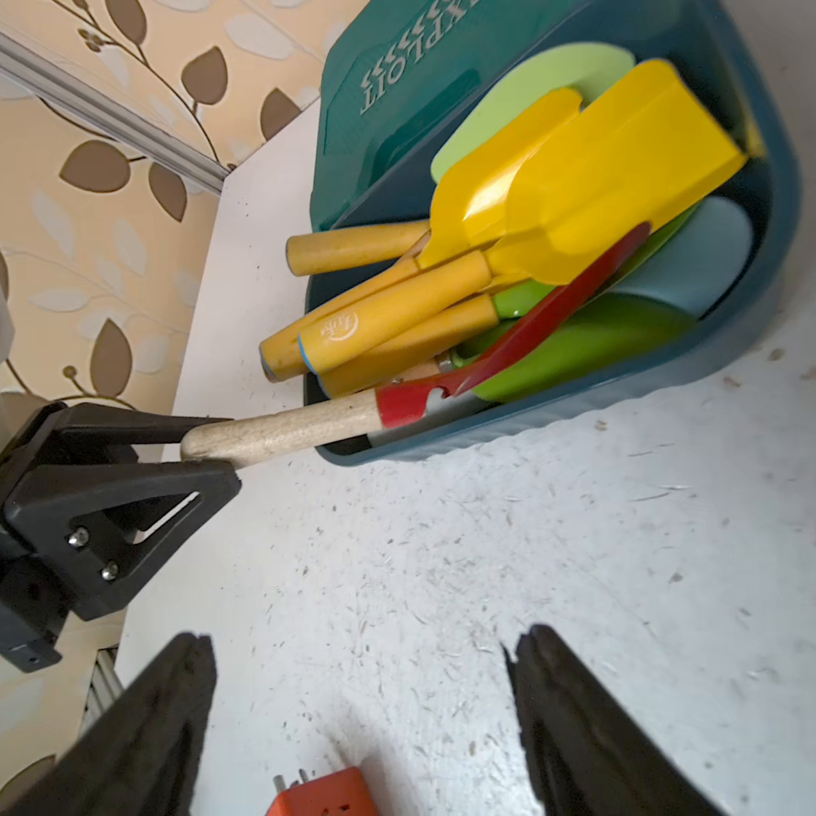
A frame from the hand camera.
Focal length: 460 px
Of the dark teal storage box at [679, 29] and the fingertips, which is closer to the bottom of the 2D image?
The fingertips are nearer the bottom of the 2D image than the dark teal storage box at [679, 29].
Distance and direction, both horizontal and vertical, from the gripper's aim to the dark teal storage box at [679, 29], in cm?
12.6 cm right and 12.9 cm up to line up with the dark teal storage box at [679, 29].
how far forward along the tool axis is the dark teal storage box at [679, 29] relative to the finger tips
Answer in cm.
15.8 cm in the pointing direction.
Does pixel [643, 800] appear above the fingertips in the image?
No.
